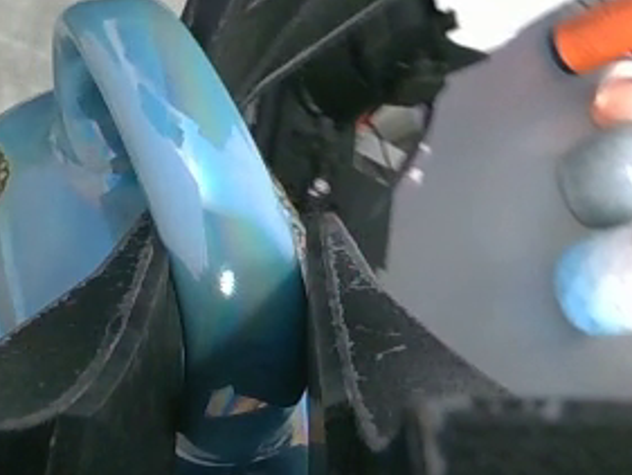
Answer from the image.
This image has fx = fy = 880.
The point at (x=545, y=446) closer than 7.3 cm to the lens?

Yep.

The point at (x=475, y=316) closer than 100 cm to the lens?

Yep.

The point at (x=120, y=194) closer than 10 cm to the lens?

Nope.

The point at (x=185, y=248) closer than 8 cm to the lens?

Nope.

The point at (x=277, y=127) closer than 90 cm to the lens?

Yep.

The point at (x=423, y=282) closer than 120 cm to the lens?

Yep.

